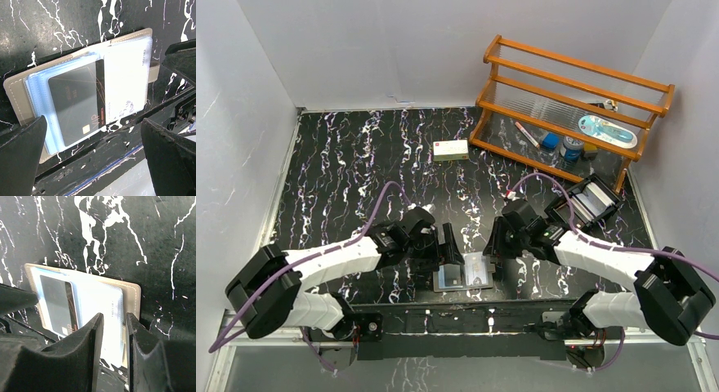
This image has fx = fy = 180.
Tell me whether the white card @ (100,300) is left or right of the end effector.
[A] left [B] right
[A]
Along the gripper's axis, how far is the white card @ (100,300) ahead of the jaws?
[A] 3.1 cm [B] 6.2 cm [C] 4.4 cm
[A]
